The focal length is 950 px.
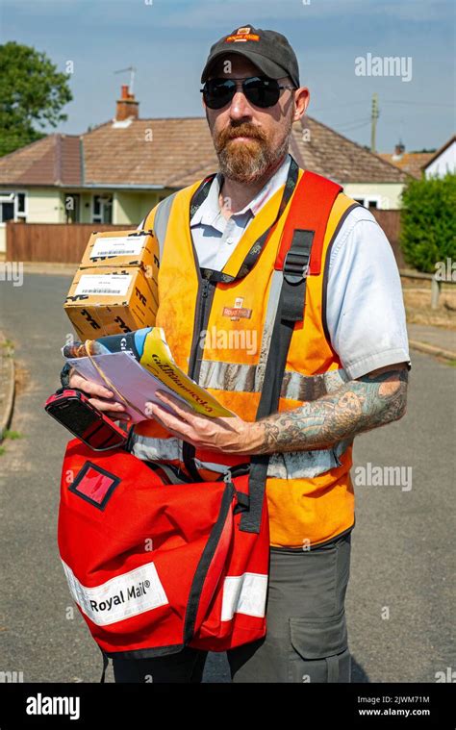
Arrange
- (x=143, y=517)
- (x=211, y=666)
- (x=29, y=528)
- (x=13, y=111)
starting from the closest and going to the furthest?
(x=143, y=517), (x=211, y=666), (x=29, y=528), (x=13, y=111)

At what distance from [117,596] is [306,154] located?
36784mm

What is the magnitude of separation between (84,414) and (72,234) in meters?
36.8

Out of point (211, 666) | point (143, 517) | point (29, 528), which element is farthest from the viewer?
point (29, 528)

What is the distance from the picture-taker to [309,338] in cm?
243

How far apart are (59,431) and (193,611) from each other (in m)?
7.30

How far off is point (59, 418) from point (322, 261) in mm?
859

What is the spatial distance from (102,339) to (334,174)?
36.5m

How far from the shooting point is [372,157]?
40.9 metres

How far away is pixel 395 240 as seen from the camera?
3281 cm

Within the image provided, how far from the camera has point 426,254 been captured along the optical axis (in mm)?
24438

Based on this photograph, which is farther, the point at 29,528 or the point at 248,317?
the point at 29,528

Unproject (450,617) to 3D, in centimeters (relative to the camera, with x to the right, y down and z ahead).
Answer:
(120, 136, 511)

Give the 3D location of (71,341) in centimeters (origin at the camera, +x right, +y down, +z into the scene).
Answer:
(-43, -6, 262)

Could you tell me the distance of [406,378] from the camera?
249cm

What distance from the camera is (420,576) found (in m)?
5.68

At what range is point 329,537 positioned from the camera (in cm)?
251

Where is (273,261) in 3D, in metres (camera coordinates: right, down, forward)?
(0.12, -0.27, 2.45)

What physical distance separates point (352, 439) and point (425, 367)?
37.5ft

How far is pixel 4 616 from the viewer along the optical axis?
16.4 ft

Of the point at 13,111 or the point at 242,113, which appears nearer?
the point at 242,113

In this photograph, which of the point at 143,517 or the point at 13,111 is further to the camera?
the point at 13,111

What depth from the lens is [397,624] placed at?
5.02 m
